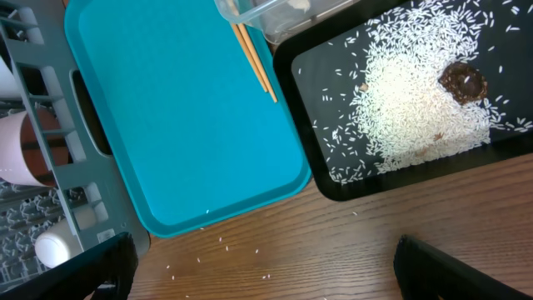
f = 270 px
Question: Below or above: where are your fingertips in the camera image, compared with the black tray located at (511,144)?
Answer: The fingertips appear below the black tray located at (511,144) in the camera image.

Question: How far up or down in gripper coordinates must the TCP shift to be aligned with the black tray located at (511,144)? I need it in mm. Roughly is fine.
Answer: The TCP, moving up or down in the gripper's frame to center on the black tray located at (511,144), needs to go 32 millimeters down.

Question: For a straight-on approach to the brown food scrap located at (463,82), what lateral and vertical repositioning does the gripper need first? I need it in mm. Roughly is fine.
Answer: The move is 189 millimeters to the right and 23 millimeters up.

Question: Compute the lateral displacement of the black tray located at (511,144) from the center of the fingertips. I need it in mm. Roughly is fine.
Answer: 236 millimeters to the right or so.

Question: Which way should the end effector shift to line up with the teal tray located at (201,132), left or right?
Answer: Going by the photo, left.

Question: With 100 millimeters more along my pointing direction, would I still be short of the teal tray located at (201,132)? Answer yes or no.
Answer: Yes

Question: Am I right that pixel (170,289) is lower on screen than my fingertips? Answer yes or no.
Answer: Yes.

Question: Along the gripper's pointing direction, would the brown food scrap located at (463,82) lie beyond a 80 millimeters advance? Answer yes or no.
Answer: Yes

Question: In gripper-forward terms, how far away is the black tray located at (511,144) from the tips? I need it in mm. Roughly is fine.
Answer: 165 millimeters forward.

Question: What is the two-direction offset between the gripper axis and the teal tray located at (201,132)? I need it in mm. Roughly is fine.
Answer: The sideways and vertical offset from the gripper's axis to the teal tray located at (201,132) is 93 millimeters to the left and 70 millimeters down.

